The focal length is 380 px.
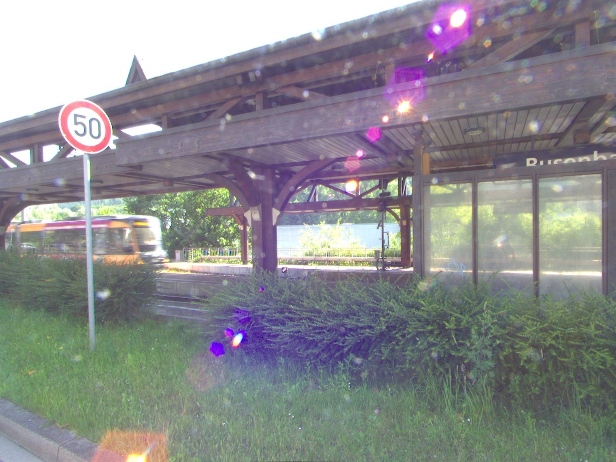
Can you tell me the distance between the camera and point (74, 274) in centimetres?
633

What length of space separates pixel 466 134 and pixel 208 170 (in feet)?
15.1

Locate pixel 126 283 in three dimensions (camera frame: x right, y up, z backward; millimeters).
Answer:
(-2848, -784, -5797)

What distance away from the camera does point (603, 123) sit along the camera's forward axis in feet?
15.3

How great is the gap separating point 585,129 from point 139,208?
120 ft

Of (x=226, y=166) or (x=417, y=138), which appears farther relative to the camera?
(x=226, y=166)

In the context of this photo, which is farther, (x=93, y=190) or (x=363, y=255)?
(x=363, y=255)

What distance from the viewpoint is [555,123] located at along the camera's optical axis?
4568 millimetres

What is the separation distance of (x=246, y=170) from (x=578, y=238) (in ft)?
15.7

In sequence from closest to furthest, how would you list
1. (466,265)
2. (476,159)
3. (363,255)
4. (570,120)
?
1. (570,120)
2. (476,159)
3. (466,265)
4. (363,255)

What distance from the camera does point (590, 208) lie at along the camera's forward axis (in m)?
3.93

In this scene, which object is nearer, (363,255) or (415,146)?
(415,146)

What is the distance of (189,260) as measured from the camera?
1057 inches

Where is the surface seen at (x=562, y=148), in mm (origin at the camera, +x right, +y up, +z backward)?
(3795, 1184, -5828)

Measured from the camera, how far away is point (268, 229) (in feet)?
23.5

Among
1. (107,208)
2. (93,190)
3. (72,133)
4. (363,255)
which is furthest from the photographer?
(107,208)

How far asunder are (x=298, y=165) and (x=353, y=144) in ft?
6.46

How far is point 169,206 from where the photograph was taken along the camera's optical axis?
41.0m

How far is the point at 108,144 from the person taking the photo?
4532mm

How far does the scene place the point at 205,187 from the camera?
9543 mm

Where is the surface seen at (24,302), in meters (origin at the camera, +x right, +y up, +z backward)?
(-5.64, -1.37, -7.28)

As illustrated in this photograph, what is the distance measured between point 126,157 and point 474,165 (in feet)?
19.6

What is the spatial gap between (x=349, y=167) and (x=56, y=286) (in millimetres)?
5587
